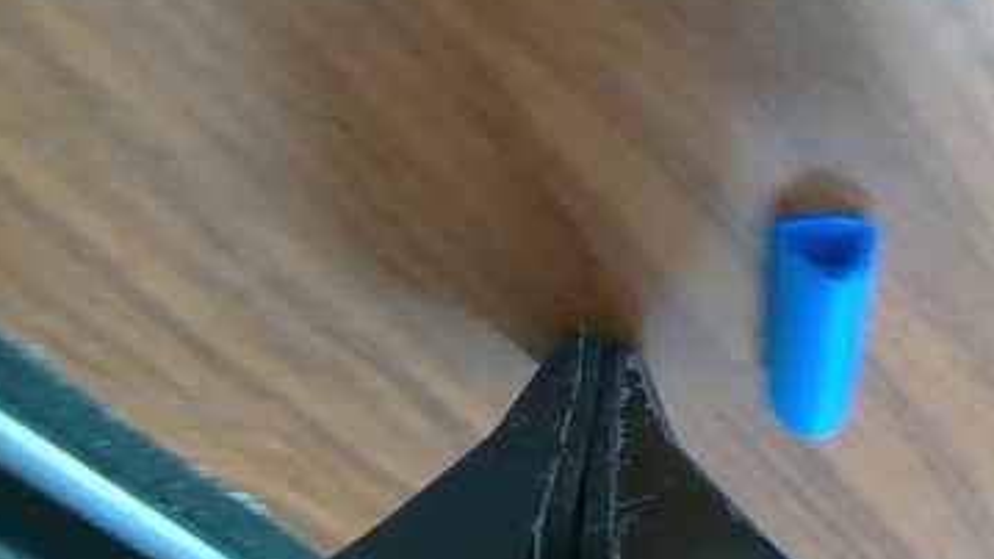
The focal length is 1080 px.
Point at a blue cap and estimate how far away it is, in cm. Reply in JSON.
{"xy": [823, 253], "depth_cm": 13.3}
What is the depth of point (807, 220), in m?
0.135
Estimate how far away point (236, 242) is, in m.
0.134
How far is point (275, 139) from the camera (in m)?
0.125
